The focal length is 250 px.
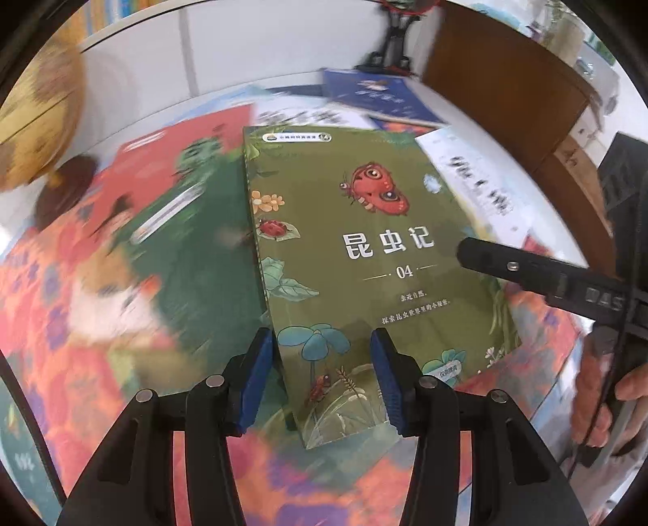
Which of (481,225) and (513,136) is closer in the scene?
(481,225)

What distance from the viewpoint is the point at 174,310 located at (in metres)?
0.123

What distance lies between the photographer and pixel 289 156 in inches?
6.49

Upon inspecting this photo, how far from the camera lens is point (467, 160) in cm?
24.2

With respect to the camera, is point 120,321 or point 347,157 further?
point 347,157

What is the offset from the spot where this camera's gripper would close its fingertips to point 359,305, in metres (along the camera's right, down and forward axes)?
(0.021, -0.015, 0.001)

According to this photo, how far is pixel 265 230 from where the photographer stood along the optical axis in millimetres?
138

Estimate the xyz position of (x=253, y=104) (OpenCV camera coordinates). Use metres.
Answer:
(-0.067, -0.164, 0.201)

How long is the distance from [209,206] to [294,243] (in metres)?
0.065

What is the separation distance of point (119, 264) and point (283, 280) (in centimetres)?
13.0

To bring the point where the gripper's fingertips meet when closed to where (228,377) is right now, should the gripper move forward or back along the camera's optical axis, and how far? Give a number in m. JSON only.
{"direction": "back", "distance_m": 0.051}

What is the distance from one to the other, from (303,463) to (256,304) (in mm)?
98

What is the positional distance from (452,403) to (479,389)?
0.119m

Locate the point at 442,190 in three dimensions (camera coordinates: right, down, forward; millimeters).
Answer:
(102, -67, 184)

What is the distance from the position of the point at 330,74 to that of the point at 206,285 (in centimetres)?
41.4

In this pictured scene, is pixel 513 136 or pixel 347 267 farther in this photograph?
pixel 513 136

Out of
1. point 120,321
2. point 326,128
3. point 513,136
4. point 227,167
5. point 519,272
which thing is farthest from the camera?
point 513,136

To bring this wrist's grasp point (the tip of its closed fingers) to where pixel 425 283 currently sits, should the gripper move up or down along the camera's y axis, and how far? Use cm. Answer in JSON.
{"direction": "up", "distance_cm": 2.6}

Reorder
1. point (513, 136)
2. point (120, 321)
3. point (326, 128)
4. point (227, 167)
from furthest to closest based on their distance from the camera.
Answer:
point (513, 136), point (326, 128), point (227, 167), point (120, 321)

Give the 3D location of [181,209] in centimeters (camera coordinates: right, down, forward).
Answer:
(-9.3, -4.0, 14.3)

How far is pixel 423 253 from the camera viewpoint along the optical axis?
0.501ft

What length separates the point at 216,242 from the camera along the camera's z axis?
0.462 feet

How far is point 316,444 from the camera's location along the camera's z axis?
10.1 cm

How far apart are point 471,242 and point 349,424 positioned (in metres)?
0.121

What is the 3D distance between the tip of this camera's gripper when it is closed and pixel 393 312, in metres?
0.042

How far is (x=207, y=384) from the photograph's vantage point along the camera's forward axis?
72 mm

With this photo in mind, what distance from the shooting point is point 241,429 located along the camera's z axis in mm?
63
